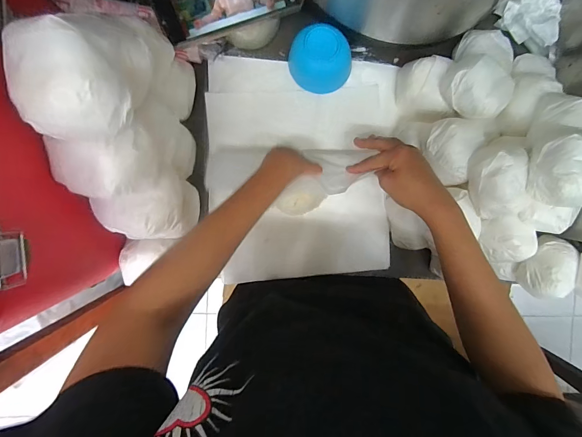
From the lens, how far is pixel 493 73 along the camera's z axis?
39.3 centimetres

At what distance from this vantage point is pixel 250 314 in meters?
0.402

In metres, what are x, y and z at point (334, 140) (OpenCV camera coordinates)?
(0.067, -0.118, 0.490)

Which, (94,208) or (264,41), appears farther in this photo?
(264,41)

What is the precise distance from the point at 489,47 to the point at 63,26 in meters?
0.490

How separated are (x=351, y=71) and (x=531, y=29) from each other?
27.2cm

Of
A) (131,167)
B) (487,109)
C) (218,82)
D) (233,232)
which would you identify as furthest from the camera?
(218,82)

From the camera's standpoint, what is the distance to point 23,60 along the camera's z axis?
0.807ft

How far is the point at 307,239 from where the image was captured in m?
0.488

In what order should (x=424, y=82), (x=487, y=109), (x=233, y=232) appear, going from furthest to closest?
(x=424, y=82) > (x=487, y=109) > (x=233, y=232)

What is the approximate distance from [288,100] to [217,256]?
261 millimetres

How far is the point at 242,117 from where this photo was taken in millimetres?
481

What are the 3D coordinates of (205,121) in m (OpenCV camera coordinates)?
(-0.118, -0.138, 0.480)

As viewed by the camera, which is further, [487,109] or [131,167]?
[487,109]

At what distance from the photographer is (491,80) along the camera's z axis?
39.1 centimetres

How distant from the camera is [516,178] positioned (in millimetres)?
351

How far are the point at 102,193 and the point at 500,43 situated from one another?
1.755 ft

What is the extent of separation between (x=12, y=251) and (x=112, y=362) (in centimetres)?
10.9

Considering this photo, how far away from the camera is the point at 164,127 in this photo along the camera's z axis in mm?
359

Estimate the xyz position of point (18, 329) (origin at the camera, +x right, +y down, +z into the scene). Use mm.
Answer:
(-598, 246, 804)

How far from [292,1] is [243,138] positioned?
18.4cm

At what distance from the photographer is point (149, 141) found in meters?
0.322

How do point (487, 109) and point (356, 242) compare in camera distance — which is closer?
point (487, 109)
